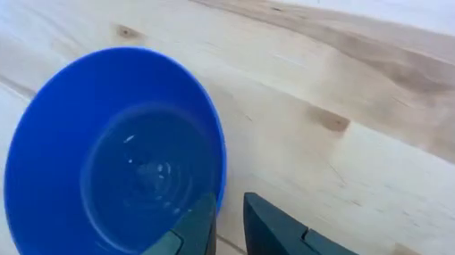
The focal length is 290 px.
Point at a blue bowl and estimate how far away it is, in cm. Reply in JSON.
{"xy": [116, 160], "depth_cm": 16.9}
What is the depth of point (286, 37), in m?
0.163
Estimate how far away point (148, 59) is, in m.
0.146
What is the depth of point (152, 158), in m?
0.166
